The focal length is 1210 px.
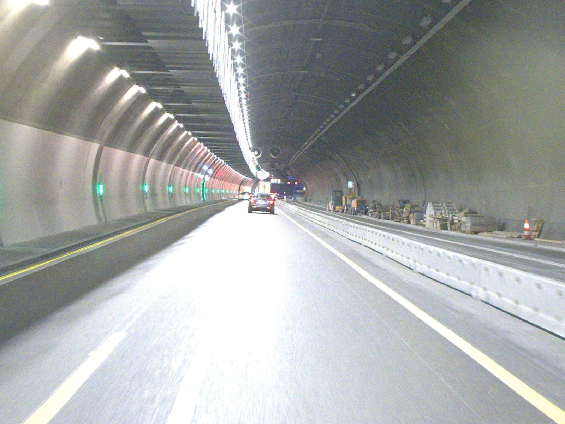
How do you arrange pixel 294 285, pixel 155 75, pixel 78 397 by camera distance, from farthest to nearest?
1. pixel 155 75
2. pixel 294 285
3. pixel 78 397

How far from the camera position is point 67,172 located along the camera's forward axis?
123ft

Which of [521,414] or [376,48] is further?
[376,48]

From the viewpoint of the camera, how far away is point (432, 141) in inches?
2788

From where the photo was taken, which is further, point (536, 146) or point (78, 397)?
point (536, 146)

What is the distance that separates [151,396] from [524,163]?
4224 cm

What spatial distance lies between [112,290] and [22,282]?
1693 millimetres

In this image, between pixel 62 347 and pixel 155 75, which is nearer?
pixel 62 347

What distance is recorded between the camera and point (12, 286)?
18.7 m

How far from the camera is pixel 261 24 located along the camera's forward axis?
47152 mm

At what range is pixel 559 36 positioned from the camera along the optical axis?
34074mm

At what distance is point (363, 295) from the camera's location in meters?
17.5

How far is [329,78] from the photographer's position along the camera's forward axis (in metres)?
71.2

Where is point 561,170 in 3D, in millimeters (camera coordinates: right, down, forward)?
(10070, -1495, 43683)

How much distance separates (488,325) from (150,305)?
14.7ft

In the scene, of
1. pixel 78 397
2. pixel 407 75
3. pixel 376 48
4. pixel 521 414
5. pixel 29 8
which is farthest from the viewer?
pixel 407 75

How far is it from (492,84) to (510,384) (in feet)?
124

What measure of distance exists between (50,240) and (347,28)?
21.7 metres

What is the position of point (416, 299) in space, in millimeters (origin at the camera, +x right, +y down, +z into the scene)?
(1871, 1205, 16868)

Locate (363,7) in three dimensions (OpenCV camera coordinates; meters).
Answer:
(2.89, -7.26, 43.26)

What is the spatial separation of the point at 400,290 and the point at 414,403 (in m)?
9.78

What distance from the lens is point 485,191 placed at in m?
59.2

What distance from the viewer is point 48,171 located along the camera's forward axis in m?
34.2
